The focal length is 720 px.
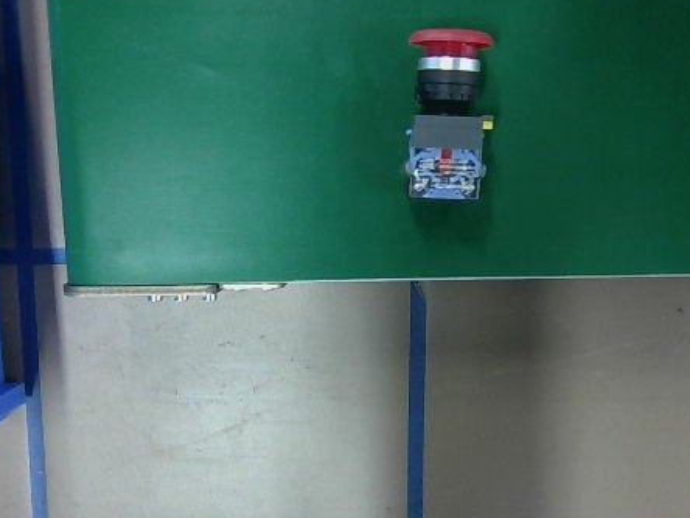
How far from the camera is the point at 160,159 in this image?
1.205ft

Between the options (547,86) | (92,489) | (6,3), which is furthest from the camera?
(92,489)

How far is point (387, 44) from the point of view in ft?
1.177

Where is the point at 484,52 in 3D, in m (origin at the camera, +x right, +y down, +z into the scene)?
(0.069, -0.102, 0.358)

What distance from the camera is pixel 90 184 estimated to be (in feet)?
1.211

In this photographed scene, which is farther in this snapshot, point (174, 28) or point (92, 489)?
point (92, 489)

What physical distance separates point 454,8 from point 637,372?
0.247 m

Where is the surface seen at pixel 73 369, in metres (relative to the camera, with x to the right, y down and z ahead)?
(-0.168, 0.069, 0.450)

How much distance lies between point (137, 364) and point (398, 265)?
18.6 cm

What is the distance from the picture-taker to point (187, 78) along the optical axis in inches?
14.28

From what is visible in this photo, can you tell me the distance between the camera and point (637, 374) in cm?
44.1

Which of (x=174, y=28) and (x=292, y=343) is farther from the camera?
(x=292, y=343)

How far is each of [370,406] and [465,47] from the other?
0.222 m

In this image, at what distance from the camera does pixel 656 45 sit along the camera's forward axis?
35.6cm

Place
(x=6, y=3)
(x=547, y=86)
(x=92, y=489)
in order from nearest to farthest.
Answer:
(x=547, y=86) < (x=6, y=3) < (x=92, y=489)

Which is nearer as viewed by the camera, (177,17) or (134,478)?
(177,17)

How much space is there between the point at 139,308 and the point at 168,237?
0.093 m

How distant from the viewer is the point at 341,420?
449 mm

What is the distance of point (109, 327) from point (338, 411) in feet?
0.493

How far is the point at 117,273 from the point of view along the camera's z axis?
373mm

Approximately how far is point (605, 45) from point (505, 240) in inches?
4.21

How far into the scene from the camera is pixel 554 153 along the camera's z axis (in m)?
0.362

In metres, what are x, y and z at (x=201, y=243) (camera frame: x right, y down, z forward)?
(-0.073, -0.008, 0.371)
